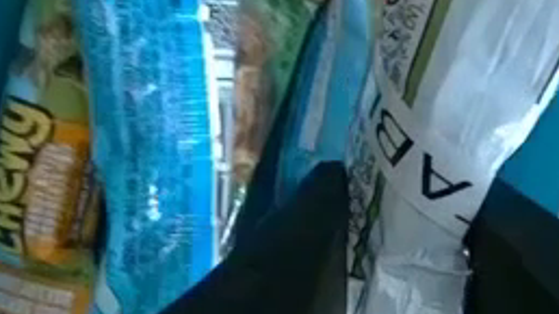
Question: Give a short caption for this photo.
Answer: A blurry close-up of colorful snack wrappers beside dark gripper fingers.

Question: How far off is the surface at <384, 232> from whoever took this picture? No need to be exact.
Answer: 0.09 metres.

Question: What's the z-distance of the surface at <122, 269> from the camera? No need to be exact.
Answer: 0.14 metres.

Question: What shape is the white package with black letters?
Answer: Long and narrow

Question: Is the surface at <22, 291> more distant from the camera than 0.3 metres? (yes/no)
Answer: No.

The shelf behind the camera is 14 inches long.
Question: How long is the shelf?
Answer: 14 inches

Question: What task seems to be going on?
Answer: A gripper seems to be picking a packaged item from a group of wrapped snacks.

